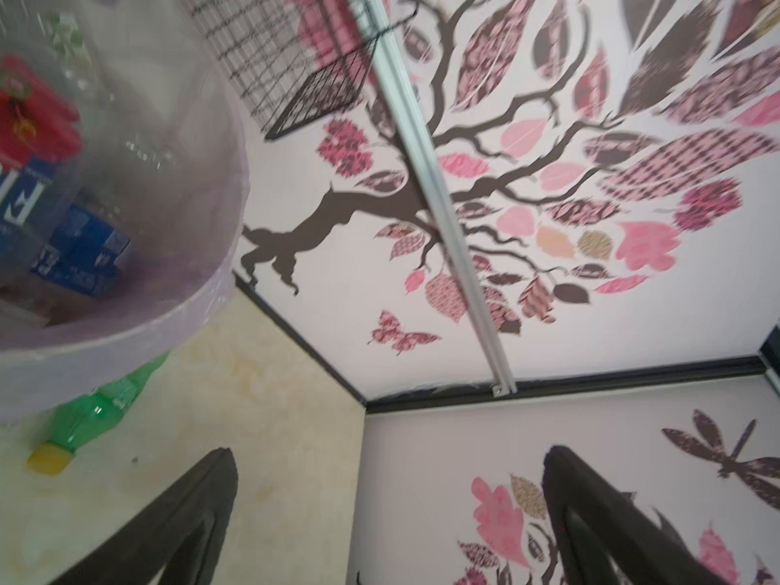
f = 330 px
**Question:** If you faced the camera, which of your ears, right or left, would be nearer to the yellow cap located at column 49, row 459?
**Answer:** right

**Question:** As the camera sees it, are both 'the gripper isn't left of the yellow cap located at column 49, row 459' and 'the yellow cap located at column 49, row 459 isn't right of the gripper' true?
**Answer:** yes

